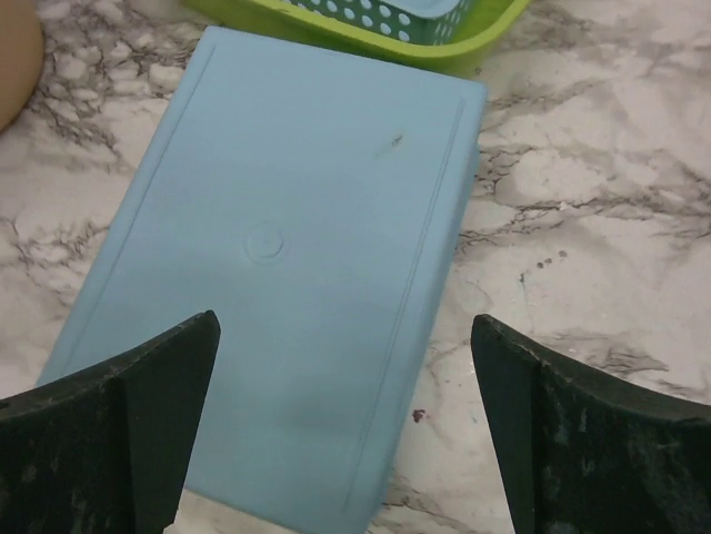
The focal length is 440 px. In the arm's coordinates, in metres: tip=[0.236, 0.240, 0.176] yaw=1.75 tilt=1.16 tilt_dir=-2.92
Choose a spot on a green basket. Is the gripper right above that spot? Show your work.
Green basket: at (278, 19)
Where the gripper would land: (364, 351)
Offset right in the picture ≈ -0.061 m
Offset up in the picture ≈ 0.240 m
Picture right, in the arm's axes = (cos(yaw), sin(yaw)) = (cos(1.75), sin(1.75)) = (-0.178, 0.984)
Picture up, in the arm's axes = (-sin(yaw), cos(yaw)) = (-0.984, -0.178)
Move = offset right * picture right + offset up * picture up = -0.061 * (-0.178, 0.984) + 0.240 * (-0.984, -0.178) = (-0.225, -0.103) m
Target = tip + move = (0.236, 0.240) + (-0.225, -0.103) = (0.011, 0.137) m
Length of the move = sqrt((-0.225)^2 + (-0.103)^2) = 0.247 m
Lined up (within 0.02 m)? 0.247 >= 0.02, so no
